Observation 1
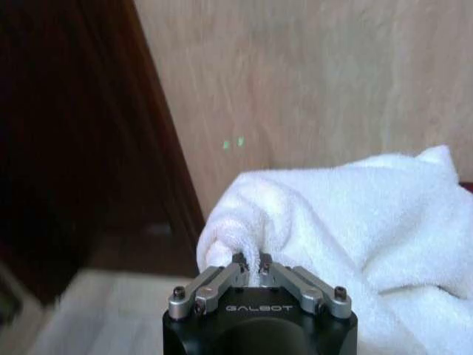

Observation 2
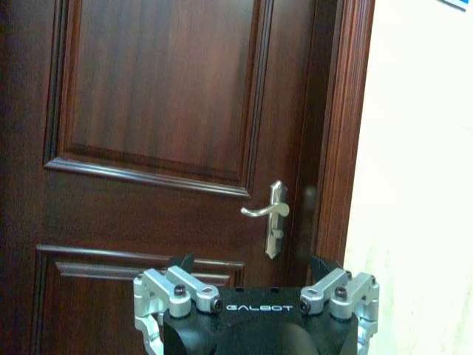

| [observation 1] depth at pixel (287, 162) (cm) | 42.2 |
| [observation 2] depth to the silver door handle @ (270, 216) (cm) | 58.3 |
